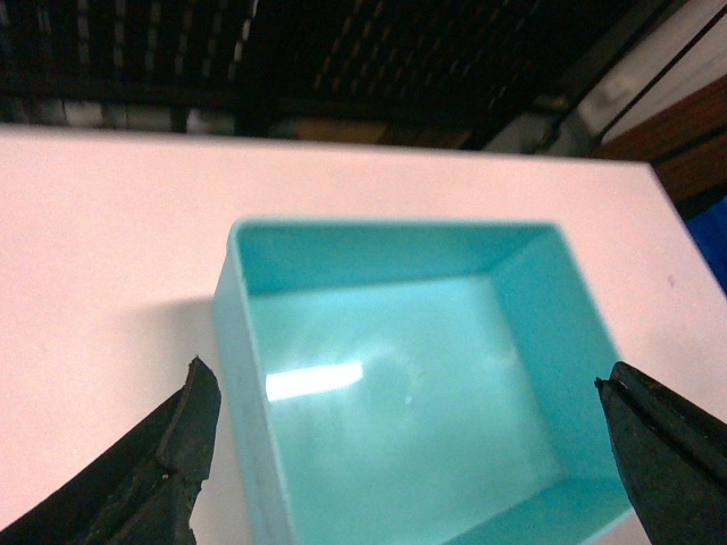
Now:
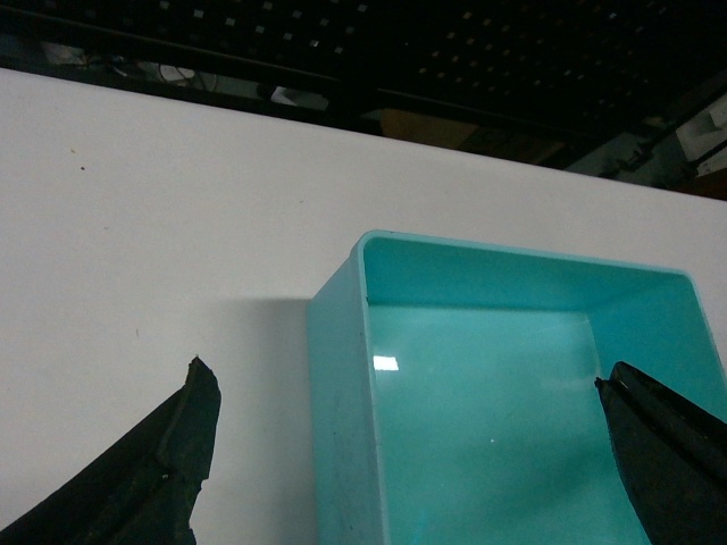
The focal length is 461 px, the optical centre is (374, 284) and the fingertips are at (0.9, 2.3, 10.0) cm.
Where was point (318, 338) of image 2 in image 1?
[221, 331]
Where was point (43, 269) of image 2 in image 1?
out of view
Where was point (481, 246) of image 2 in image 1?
[357, 224]
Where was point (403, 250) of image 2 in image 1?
[280, 235]
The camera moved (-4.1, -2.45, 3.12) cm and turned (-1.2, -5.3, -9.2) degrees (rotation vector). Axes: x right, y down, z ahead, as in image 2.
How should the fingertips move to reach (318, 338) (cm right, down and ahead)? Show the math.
Same point in image 1: (221, 331)
Lens distortion: small
Without the rotation = (221, 331) rotated by (1.2, 5.3, 9.2) degrees = (262, 299)
Parallax in x = 262 − 318 = -56 px
Pixels from centre = 262 − 374 = -112 px
Depth = (focal length × move right − pixels from centre × move ahead) ÷ parallax = (461 × (-4.1) − (-112) × 3.12) ÷ (-56) = (-1890.1 − (-349.44)) ÷ (-56) = -1540.66 ÷ (-56) = 27.5 cm
Right of the camera = (x − centre x) × depth ÷ focal length = (318 − 374) × 27.5 ÷ 461 = -3.3 cm
Down from the camera = (y − centre y) × depth ÷ focal length = (338 − 284) × 27.5 ÷ 461 = 3.2 cm
From the fingertips = (right, down, depth) − fingertips = (-3.3, 3.2, 27.5) − (0.9, 2.3, 10.0) = (-4.2, 0.9, 17.5) cm
Would closing now pinch that exact spot? no
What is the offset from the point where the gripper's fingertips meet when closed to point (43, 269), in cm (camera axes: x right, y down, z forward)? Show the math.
Same point in image 1: out of view, so can't triangulate
Depth by eye ≈ 25.1 cm
Right of the camera ≈ -18.2 cm
Down from the camera ≈ -0.8 cm
From the fingertips = (right, down, depth) − fingertips = (-18.2, -0.8, 25.1) − (0.9, 2.3, 10.0) = (-19.1, -3.1, 15.1) cm
Would closing now pinch that exact spot? no
